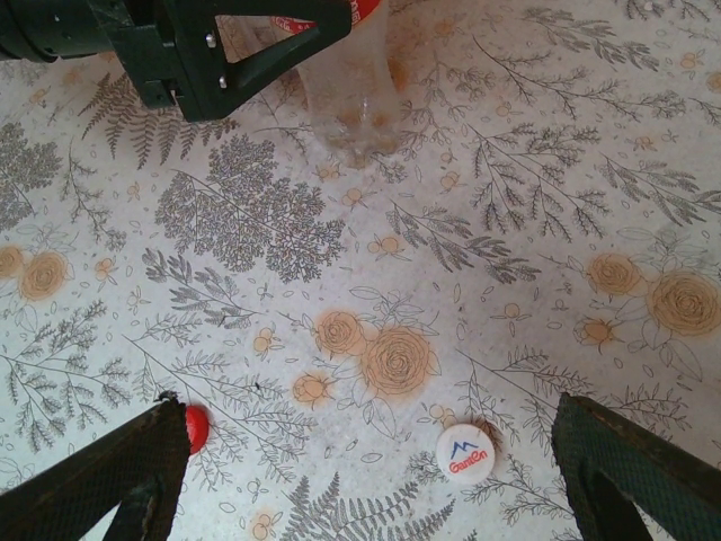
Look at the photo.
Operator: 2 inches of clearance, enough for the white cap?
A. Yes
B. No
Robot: A. Yes
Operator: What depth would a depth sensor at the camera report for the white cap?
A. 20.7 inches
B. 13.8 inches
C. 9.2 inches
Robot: C. 9.2 inches
